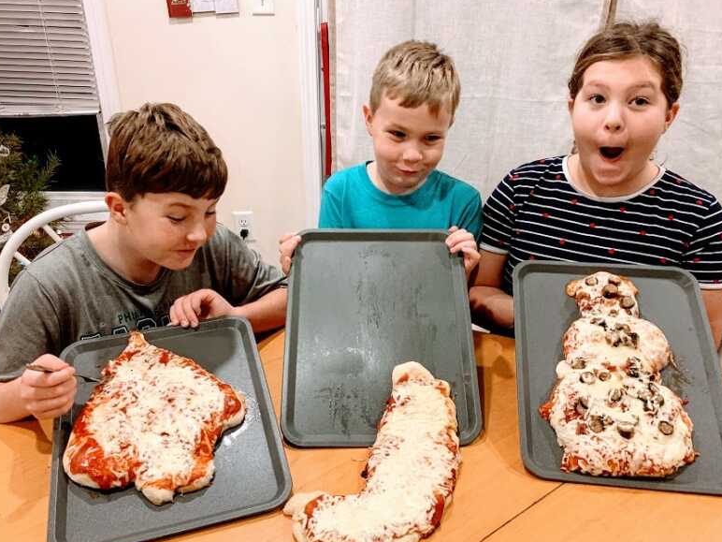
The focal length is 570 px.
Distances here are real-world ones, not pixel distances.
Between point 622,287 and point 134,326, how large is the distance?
1.00 metres

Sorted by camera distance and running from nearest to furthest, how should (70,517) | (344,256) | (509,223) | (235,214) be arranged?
1. (70,517)
2. (344,256)
3. (509,223)
4. (235,214)

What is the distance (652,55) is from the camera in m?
1.14

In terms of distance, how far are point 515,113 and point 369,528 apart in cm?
180

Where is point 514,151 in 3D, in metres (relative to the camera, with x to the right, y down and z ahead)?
(0.62, -0.48, 2.28)

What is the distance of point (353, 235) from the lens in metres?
1.21

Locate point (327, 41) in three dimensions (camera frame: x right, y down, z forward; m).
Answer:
(-0.13, -0.89, 2.20)

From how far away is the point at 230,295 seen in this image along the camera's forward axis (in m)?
1.40

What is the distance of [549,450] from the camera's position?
95cm

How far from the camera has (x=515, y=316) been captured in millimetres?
1088

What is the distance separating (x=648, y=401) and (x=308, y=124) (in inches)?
74.3

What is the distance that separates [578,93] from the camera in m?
1.23

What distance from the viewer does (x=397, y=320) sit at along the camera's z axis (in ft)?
3.67

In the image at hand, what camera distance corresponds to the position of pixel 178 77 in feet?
7.84

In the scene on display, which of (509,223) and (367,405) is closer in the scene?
(367,405)

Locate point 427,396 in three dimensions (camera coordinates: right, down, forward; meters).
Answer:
(0.12, 0.22, 0.98)

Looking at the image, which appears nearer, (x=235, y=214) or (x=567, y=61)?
(x=567, y=61)

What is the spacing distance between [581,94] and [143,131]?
2.91ft

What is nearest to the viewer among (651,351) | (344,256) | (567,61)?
(651,351)

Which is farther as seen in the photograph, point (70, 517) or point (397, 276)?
point (397, 276)

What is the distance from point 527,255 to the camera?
1.38 meters

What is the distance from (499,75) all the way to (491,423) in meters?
1.52

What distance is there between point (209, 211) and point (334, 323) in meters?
0.33
